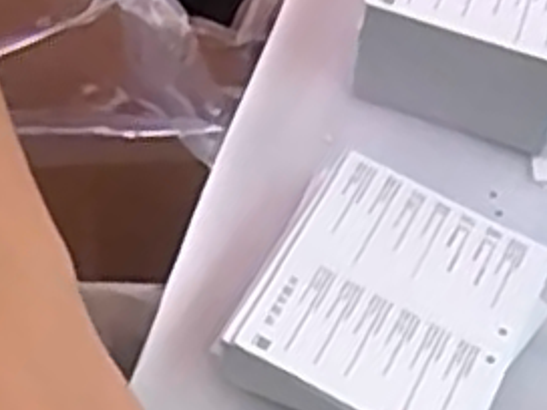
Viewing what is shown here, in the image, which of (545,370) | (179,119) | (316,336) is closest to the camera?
(316,336)

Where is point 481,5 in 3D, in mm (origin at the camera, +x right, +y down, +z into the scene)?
(87, -84, 493)

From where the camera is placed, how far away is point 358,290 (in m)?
0.442

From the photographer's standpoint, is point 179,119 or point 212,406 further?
point 179,119

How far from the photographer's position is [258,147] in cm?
51.7

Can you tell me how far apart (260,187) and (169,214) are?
29.3 centimetres

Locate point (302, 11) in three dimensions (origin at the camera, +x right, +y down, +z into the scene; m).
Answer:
(0.014, -0.091, 0.554)

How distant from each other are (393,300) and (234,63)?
35.2 cm

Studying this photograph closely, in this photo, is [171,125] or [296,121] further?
[171,125]

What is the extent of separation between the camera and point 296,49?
0.540 m

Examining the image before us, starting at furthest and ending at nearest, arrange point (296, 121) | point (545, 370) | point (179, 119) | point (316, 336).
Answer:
point (179, 119) → point (296, 121) → point (545, 370) → point (316, 336)

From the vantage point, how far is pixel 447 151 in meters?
0.522

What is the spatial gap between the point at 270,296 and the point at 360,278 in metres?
0.036

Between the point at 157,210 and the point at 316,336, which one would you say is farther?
the point at 157,210

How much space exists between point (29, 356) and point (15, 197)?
51 millimetres

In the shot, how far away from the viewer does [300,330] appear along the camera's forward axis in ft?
1.407

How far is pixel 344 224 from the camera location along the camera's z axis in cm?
45.8

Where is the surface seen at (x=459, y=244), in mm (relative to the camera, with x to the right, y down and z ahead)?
(72, 15, 457)

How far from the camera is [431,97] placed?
1.701ft

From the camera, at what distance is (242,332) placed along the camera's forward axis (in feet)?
1.391

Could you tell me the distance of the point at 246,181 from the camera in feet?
1.661

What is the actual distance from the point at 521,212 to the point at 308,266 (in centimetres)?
11.9

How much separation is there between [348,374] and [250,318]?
0.134ft
